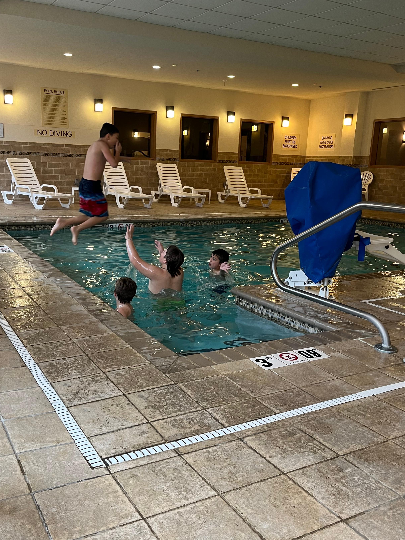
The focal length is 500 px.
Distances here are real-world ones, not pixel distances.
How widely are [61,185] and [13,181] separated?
1.58 meters

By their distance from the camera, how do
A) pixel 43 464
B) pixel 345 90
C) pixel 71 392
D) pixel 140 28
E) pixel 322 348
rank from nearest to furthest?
pixel 43 464 → pixel 71 392 → pixel 322 348 → pixel 140 28 → pixel 345 90

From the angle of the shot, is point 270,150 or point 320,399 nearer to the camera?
point 320,399

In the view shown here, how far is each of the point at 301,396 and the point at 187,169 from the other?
40.1 feet

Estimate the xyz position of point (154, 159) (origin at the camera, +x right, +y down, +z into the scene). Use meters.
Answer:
(-1.30, -2.97, 13.67)

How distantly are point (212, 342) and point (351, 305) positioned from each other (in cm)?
117

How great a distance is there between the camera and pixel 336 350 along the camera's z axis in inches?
124

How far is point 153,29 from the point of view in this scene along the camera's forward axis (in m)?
8.29

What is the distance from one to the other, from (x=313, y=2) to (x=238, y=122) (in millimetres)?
7773

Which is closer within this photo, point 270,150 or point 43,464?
point 43,464

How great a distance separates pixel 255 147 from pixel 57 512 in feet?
48.4

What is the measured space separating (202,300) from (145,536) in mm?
3757

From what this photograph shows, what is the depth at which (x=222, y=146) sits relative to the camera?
573 inches

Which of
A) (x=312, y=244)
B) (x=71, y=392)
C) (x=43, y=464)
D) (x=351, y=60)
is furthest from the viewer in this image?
(x=351, y=60)

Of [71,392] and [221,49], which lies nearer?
[71,392]

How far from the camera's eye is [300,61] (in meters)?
10.0

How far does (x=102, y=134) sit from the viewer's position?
5439 millimetres

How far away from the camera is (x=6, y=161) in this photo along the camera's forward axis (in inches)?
437

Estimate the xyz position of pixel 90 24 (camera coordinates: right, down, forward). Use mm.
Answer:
(-1714, -3741, 7748)

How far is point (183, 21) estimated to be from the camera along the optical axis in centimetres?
802

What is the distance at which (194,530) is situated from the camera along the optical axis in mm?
1533

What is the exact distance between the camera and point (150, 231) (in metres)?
9.39

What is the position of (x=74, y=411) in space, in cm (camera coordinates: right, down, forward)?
(-57, 63, 221)
